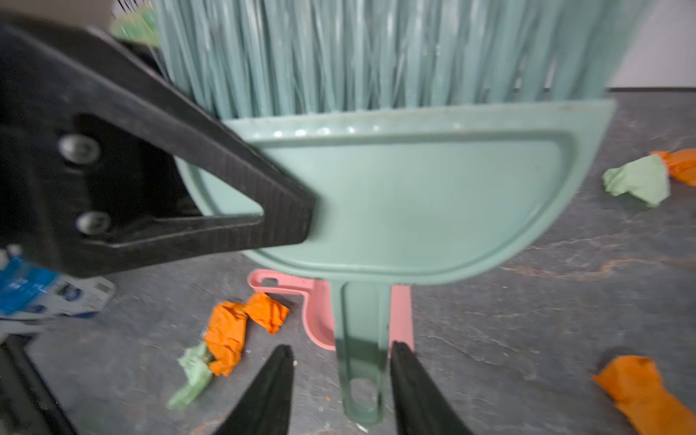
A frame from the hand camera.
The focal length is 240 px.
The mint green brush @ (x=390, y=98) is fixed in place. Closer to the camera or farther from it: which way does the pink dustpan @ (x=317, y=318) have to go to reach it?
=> Closer.
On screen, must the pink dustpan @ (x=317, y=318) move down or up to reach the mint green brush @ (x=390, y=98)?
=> Up.
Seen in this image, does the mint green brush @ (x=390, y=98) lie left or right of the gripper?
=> Right.
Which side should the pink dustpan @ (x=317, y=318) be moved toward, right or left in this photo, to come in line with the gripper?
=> Right.
